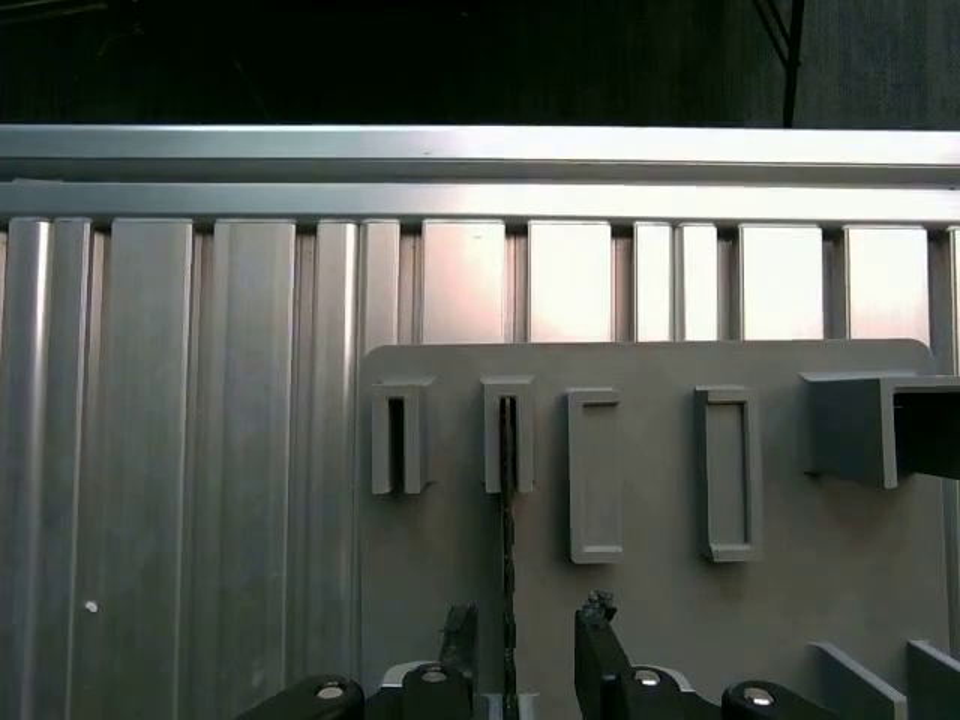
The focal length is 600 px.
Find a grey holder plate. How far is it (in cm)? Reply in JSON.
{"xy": [675, 501], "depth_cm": 21.1}
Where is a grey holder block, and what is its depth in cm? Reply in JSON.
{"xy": [725, 411], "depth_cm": 20.5}
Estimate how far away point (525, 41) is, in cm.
104.7
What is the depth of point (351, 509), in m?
0.217
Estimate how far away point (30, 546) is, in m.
0.218
